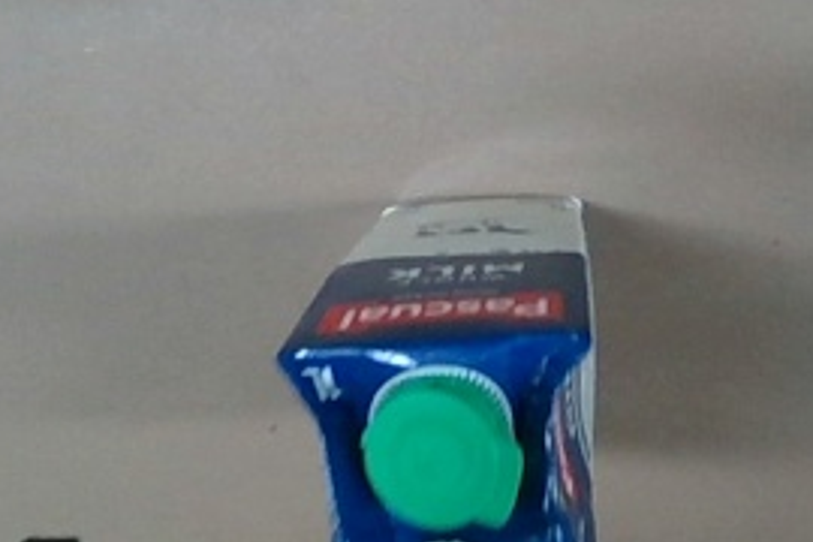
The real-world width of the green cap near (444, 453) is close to 3.3 centimetres.
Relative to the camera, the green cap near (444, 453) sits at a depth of 24.6 centimetres.
